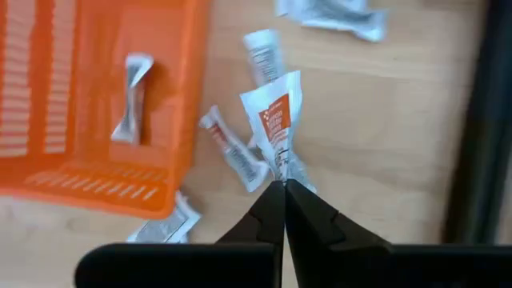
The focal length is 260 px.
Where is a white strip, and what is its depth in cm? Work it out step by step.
Location: (262, 56)
Endpoints: (249, 61), (281, 51)
Span in the image = √((281 - 249)² + (61 - 51)²) = 34 px
True span ≈ 2.2 cm
Distance = focal length · true span / span in the image = 260 · 2.2 / 34 = 16.8 cm
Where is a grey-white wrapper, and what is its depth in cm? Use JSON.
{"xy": [332, 14], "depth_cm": 16.0}
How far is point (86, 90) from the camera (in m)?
0.182
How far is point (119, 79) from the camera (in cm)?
17.9
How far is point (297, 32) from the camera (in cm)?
16.9
